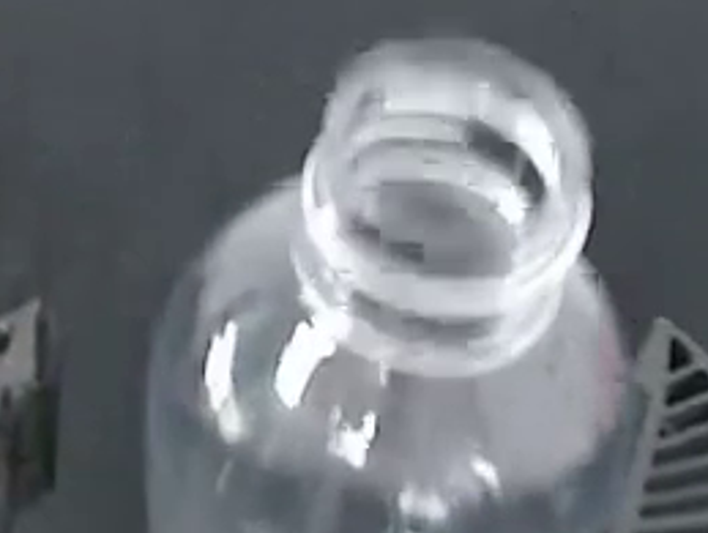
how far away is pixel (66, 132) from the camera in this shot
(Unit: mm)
236 mm
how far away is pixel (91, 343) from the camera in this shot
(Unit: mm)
210 mm
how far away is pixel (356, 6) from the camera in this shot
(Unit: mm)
265 mm
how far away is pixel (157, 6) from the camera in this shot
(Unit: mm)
259 mm
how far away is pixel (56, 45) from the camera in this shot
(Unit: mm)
249 mm
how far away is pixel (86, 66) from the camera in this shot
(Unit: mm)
246 mm
